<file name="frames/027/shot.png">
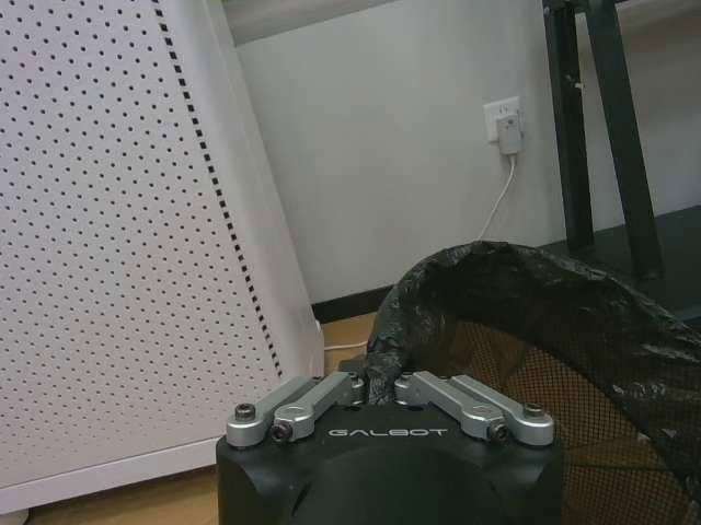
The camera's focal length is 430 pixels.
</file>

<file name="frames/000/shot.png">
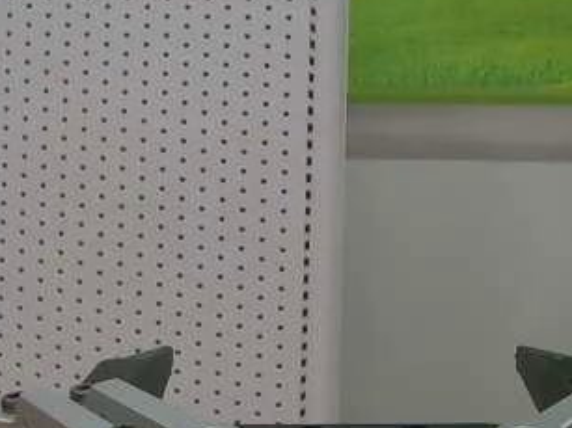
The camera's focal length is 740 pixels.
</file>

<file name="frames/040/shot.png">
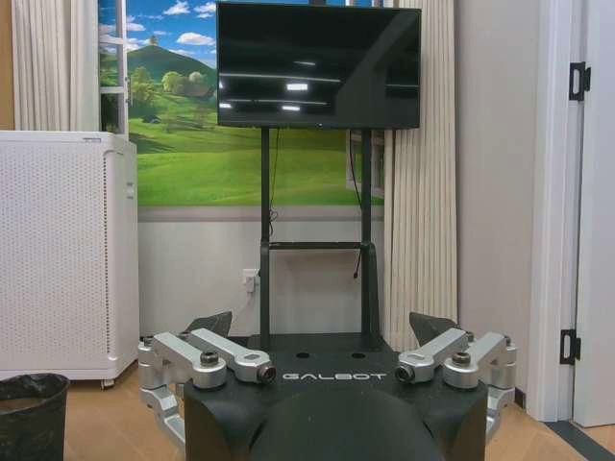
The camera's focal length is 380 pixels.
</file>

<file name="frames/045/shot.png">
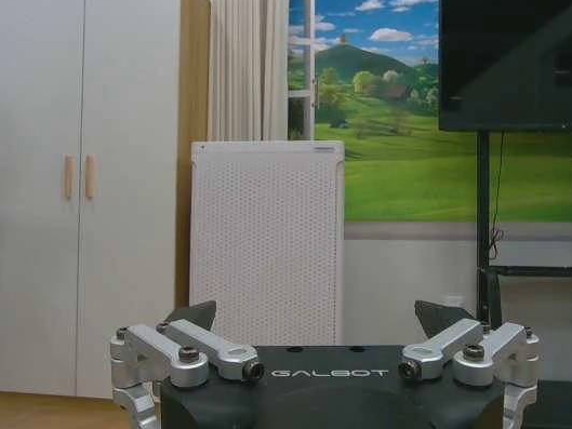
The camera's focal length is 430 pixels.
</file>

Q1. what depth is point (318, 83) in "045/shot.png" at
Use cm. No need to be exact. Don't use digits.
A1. Two hundred four centimetres

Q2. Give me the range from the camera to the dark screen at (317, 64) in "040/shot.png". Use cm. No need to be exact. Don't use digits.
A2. One hundred seventy-seven centimetres

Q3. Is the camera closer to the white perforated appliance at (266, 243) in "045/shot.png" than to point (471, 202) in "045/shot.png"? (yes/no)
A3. Yes

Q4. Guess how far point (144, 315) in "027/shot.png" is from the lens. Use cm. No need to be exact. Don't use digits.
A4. Fifty-five centimetres

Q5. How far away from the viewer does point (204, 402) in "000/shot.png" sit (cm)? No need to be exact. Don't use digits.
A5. Sixty-two centimetres

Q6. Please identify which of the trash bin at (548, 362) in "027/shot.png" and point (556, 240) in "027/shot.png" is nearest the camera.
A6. The trash bin at (548, 362) in "027/shot.png"

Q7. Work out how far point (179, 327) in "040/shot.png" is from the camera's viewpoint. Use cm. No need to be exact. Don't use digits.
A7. Two hundred seven centimetres

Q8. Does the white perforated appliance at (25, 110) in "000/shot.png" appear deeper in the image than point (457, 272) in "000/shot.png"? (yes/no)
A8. No

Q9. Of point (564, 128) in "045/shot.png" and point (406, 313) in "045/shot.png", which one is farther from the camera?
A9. Point (406, 313) in "045/shot.png"

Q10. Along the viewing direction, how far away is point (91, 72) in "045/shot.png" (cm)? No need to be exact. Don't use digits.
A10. One hundred sixty-seven centimetres

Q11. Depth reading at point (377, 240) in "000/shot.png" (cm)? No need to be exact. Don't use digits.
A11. One hundred thirteen centimetres

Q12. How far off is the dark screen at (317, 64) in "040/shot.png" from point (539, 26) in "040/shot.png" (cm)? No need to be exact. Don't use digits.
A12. Eighty-nine centimetres

